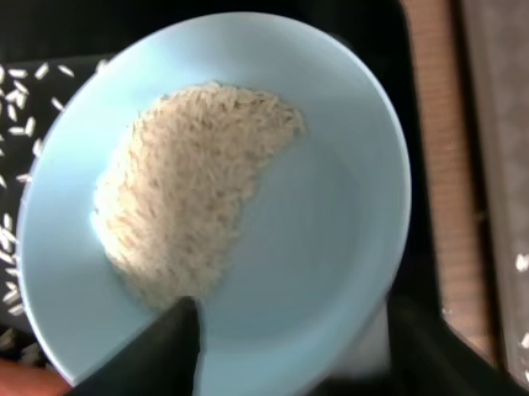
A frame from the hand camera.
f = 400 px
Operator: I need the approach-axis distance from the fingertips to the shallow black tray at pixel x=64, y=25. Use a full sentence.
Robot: Ignoring sideways offset, the shallow black tray is ahead of the fingertips along the gripper's axis by 95 mm.
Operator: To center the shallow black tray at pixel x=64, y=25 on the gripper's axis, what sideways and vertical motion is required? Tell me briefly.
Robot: You'd move 91 mm left and 56 mm up.
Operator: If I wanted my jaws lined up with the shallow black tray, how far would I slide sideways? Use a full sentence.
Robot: The TCP must translate sideways to align with the shallow black tray, by 91 mm left.
